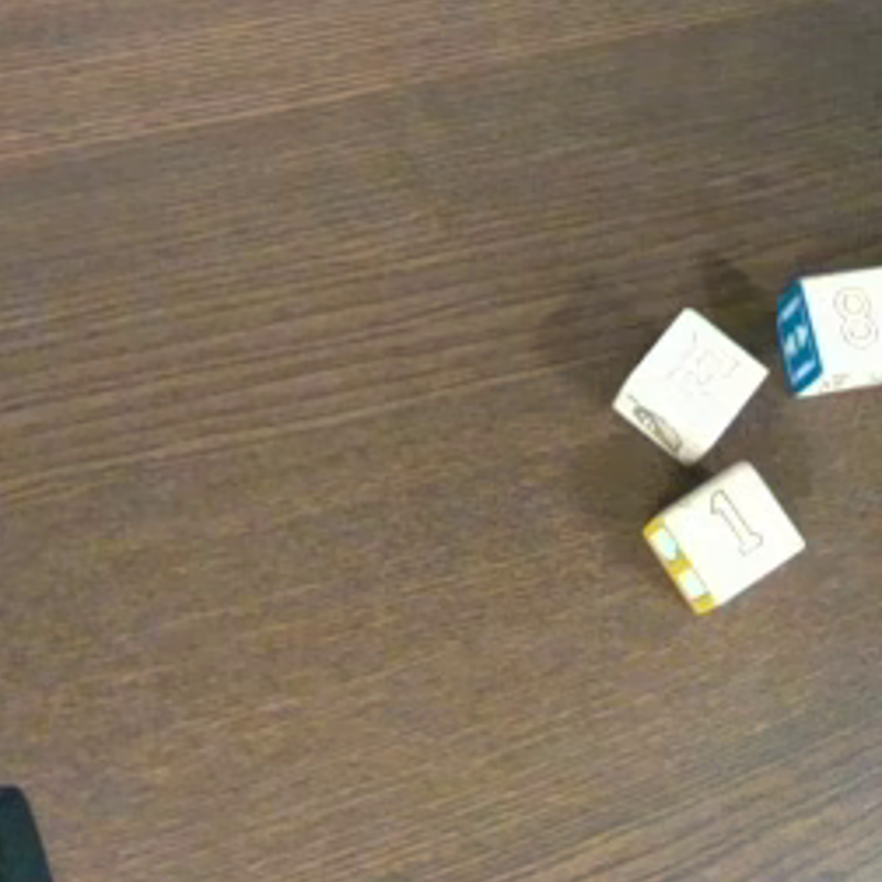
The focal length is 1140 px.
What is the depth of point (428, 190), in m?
0.362
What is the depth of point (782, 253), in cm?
37.4
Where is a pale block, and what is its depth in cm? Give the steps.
Position in the image: (698, 376)
Opposite edges: (652, 436), (727, 339)
Size in the image = √((727 - 652)² + (436 - 339)²) = 123 px
True size ≈ 3.5 cm
Distance from the camera = focal length · true size / size in the image = 1140 · 3.5 / 123 = 32.4 cm
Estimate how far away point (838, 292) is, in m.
0.338
